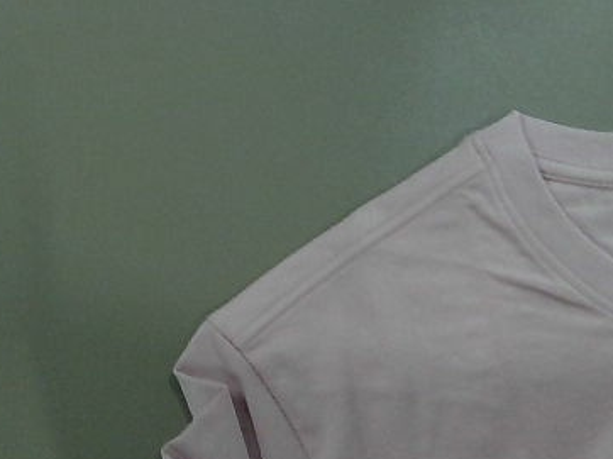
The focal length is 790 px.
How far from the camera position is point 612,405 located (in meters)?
0.317

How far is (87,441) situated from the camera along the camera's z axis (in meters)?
0.292

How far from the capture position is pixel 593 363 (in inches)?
12.62

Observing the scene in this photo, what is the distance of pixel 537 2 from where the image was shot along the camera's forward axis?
1.170 feet

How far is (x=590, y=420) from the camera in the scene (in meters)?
0.315

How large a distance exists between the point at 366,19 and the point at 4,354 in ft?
0.676

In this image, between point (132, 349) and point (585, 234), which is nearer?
point (132, 349)

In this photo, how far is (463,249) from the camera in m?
0.325

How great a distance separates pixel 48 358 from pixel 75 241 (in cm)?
4.6

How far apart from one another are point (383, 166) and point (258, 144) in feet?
0.173

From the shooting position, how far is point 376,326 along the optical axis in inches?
12.34

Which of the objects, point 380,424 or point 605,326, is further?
point 605,326

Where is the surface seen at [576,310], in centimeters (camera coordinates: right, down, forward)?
(10.5, 3.1, 32.5)

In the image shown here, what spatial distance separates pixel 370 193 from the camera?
1.074 feet

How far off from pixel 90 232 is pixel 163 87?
70 millimetres

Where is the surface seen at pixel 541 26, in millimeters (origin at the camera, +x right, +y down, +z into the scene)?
(103, -90, 354)

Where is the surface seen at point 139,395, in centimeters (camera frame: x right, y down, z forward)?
(-6.3, 6.3, 29.8)

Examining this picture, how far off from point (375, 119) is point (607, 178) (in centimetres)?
9.8

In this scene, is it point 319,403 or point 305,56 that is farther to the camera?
point 305,56

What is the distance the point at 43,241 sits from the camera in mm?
307

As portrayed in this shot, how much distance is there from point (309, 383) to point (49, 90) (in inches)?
6.32
